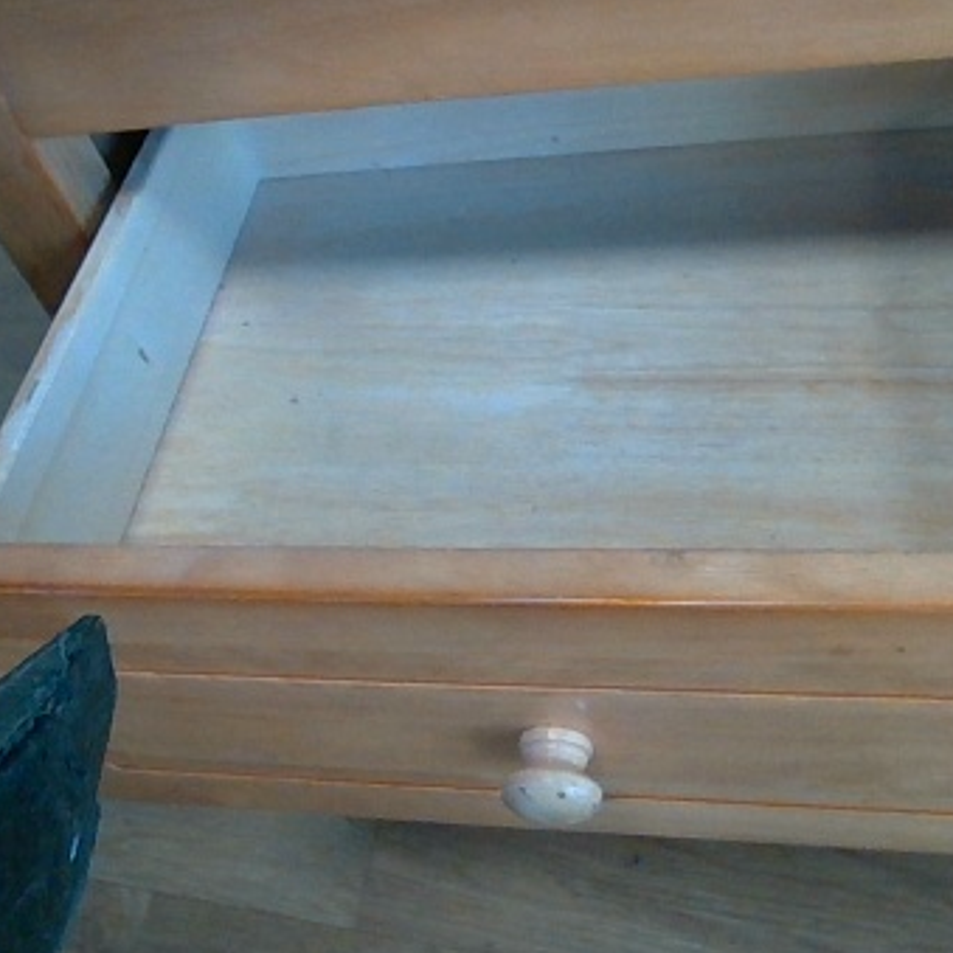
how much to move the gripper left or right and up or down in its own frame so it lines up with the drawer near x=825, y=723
It's 7.6 centimeters right and 12.3 centimeters down.
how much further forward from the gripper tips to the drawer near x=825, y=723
Roughly 10.8 centimeters ahead of the tips.
